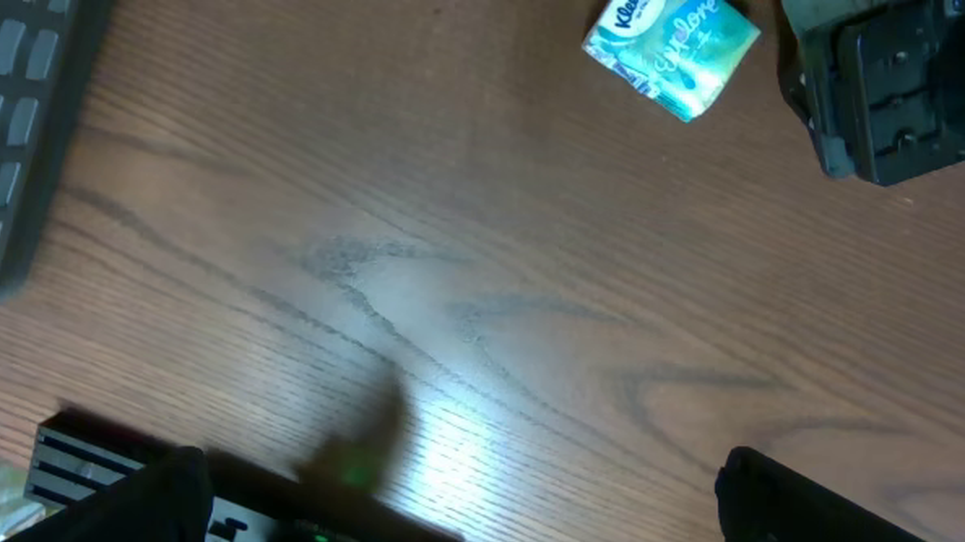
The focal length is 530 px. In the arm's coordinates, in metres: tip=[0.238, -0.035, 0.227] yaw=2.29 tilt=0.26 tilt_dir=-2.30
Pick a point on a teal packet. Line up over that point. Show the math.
Teal packet: pixel (673, 43)
Spot straight below the gripper: (467, 273)
Offset right in the picture ≈ 0.103 m
Offset up in the picture ≈ 0.127 m
Picture right, in the arm's axes = (cos(yaw), sin(yaw)) = (cos(2.29), sin(2.29)) = (-0.659, 0.752)
Picture up, in the arm's axes = (-sin(yaw), cos(yaw)) = (-0.752, -0.659)
Move = offset right × picture right + offset up × picture up = 0.103 × (-0.659, 0.752) + 0.127 × (-0.752, -0.659) = (-0.163, -0.006) m
New position = tip + move = (0.238, -0.035) + (-0.163, -0.006) = (0.075, -0.041) m
Length of the move = √((-0.163)² + (-0.006)²) = 0.163 m
Lined up to begin with (within 0.02 m)? 0.163 ≥ 0.02, so no
